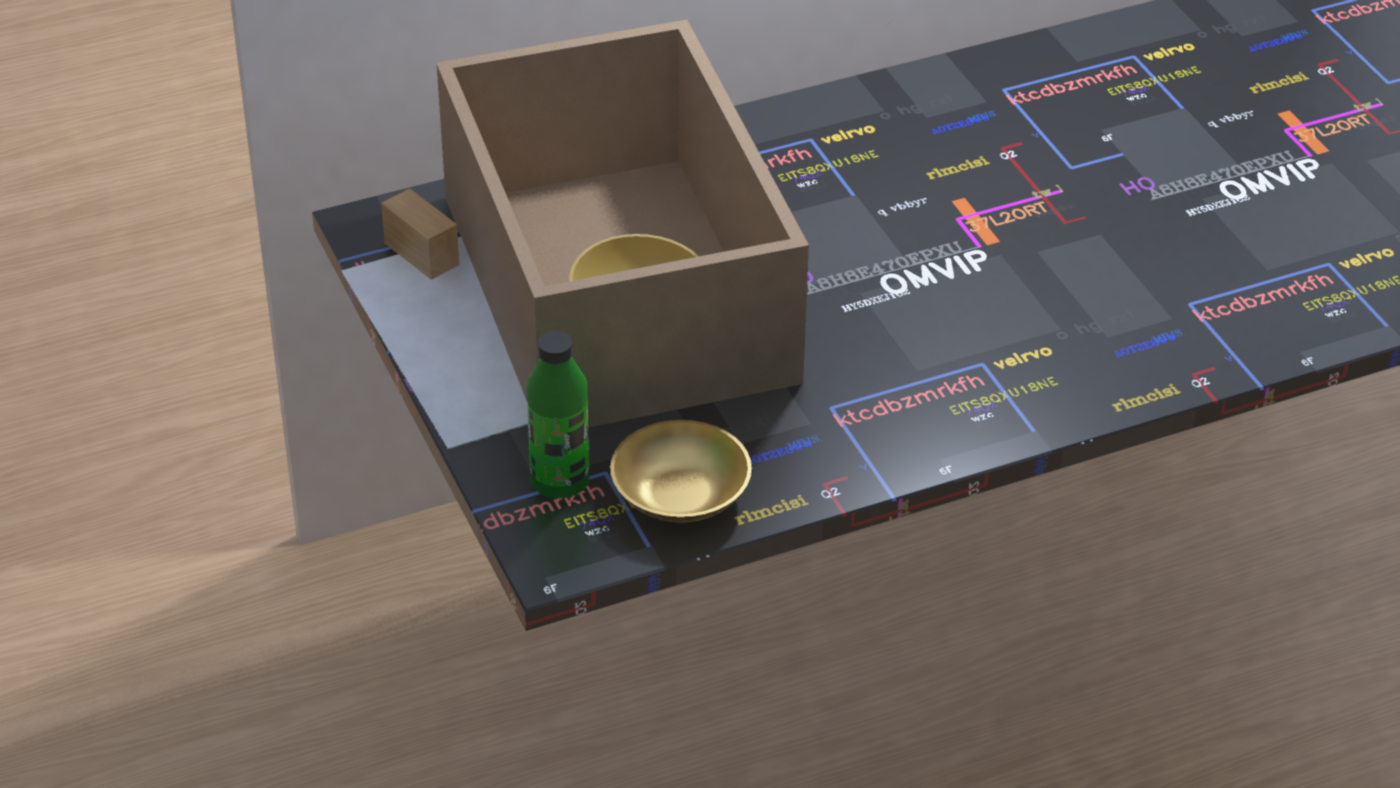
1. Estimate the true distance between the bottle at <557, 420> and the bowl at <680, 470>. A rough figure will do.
Straight line: 15 centimeters.
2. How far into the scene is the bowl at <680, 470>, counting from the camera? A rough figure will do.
I'd estimate 263 centimeters.
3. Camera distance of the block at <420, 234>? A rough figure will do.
281 centimeters, roughly.
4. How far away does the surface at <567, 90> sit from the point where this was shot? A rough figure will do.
288 centimeters.
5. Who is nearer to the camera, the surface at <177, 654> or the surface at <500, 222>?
It's the surface at <500, 222>.
